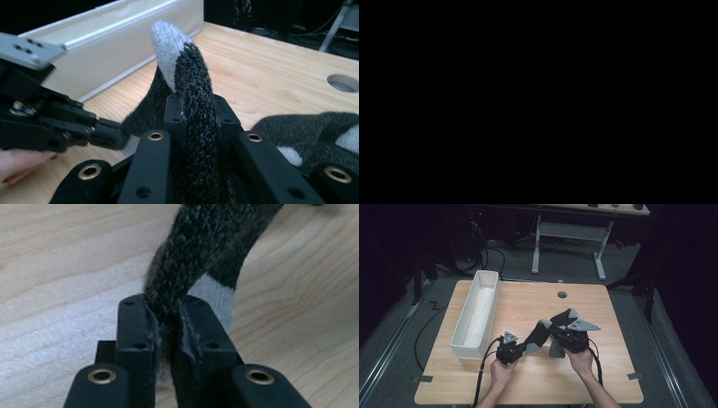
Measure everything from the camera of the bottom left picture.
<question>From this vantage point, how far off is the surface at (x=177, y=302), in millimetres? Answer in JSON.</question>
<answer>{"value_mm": 100}</answer>
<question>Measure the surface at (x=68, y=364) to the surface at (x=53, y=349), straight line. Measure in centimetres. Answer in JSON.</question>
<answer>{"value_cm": 1.2}</answer>
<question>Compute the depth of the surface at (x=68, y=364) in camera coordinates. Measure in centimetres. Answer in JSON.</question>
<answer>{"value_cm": 17.9}</answer>
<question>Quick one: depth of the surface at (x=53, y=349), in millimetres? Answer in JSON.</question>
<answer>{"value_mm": 179}</answer>
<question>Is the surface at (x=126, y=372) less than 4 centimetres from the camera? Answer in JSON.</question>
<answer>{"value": false}</answer>
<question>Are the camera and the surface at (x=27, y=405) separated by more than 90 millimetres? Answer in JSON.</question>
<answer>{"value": true}</answer>
